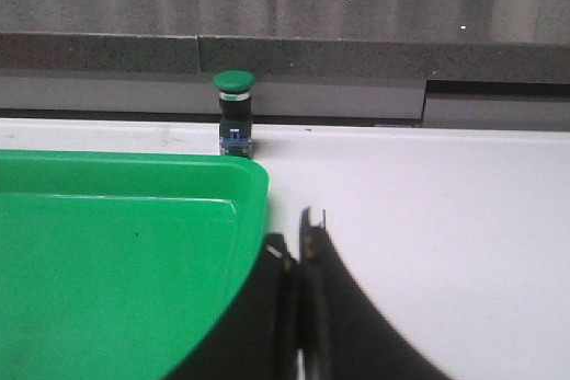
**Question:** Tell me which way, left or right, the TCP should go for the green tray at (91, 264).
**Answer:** Left, as far as I can tell.

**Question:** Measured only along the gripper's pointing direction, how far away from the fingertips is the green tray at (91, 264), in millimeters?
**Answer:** 213mm or so.

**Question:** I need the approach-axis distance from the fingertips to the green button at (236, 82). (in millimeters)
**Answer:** 358mm in the pointing direction.

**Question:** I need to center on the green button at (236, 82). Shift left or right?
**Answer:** From what I can see, left.

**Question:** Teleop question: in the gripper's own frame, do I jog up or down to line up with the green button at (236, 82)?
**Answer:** The gripper should go down.

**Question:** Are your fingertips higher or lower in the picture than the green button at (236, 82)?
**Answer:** The fingertips are lower in the picture.

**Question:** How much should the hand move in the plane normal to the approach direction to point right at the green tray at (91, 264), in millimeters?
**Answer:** The gripper should go 137mm left and 147mm down.

